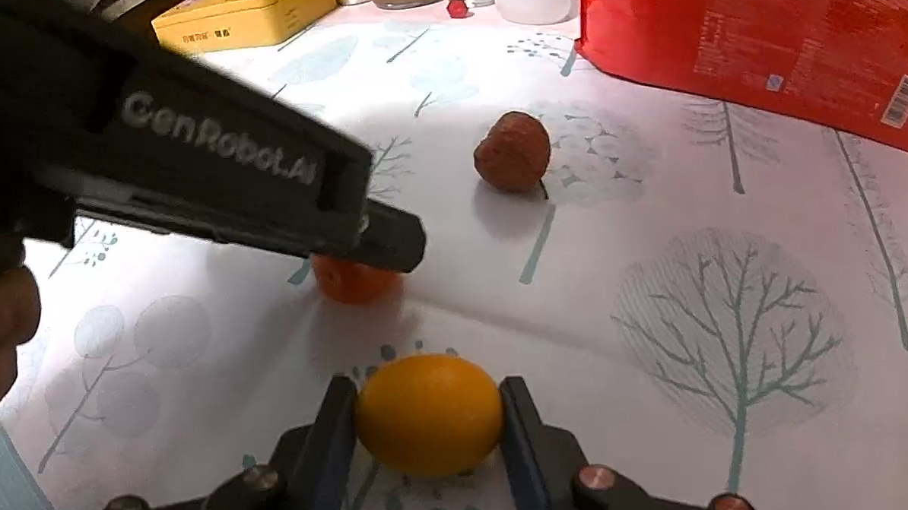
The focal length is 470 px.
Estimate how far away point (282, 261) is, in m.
0.183
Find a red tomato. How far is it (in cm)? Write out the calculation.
Pixel: (346, 282)
Edge pixels: (314, 275), (387, 292)
Size in the image = sqrt((387 - 314)^2 + (292 - 275)^2) = 75 px
Real size ≈ 2.5 cm
Distance = focal length * real size / size in the image = 470 * 2.5 / 75 = 15.7 cm
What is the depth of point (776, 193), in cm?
17.0
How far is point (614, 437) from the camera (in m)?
0.119
